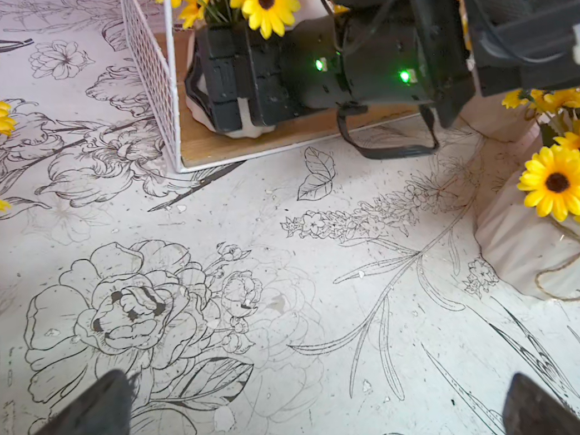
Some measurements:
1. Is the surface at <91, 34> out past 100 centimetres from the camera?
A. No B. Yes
A
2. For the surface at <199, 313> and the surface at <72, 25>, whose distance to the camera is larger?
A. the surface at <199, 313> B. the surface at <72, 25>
B
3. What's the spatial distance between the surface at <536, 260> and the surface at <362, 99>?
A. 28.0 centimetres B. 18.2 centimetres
B
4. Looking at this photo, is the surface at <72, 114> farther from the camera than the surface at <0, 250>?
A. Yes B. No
A
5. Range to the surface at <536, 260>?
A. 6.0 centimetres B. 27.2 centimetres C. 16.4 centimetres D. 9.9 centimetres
B
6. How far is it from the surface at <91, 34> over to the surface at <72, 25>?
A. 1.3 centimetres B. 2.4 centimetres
B
